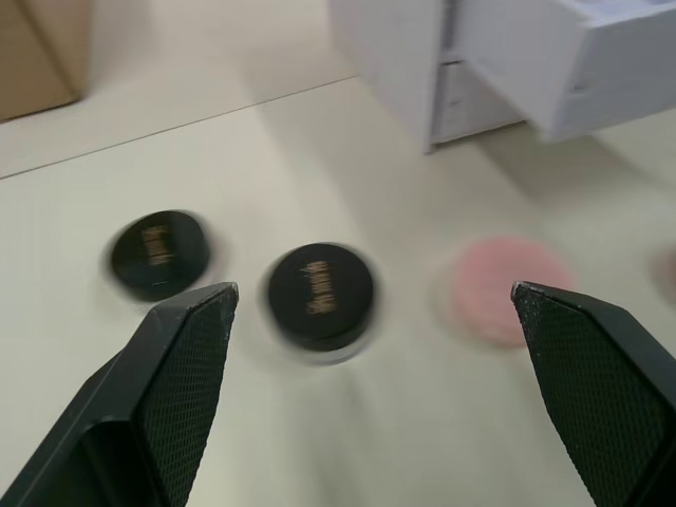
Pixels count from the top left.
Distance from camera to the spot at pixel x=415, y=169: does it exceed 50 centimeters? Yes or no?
No.
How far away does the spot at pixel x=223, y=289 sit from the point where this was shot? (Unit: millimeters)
95 millimeters.
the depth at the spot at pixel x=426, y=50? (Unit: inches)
8.7 inches.
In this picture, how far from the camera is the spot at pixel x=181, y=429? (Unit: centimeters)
6.8 centimeters.
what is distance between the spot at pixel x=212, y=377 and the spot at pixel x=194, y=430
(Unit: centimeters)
1.2 centimeters.
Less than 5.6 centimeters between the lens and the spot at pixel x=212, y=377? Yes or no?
No.
